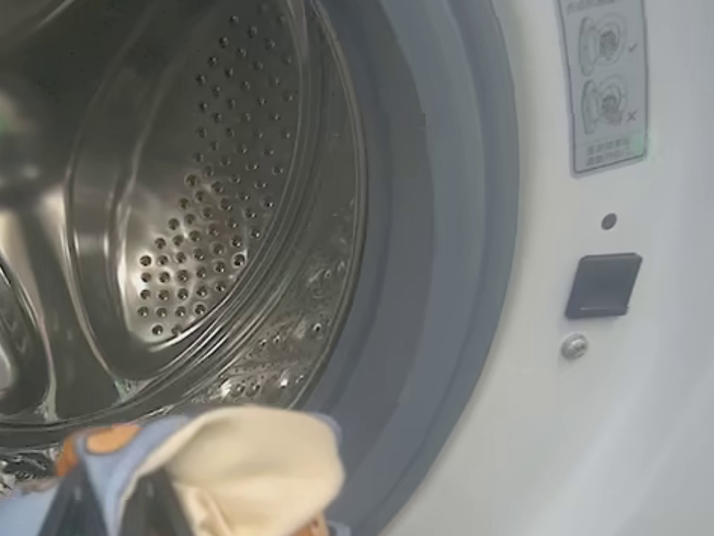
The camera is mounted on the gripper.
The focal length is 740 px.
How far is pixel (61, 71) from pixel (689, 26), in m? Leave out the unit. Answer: 0.368
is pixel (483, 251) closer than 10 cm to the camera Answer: No
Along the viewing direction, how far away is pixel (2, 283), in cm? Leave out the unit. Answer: 50.8
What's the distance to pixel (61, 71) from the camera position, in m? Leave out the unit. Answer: 0.476
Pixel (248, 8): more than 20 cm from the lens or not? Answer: Yes
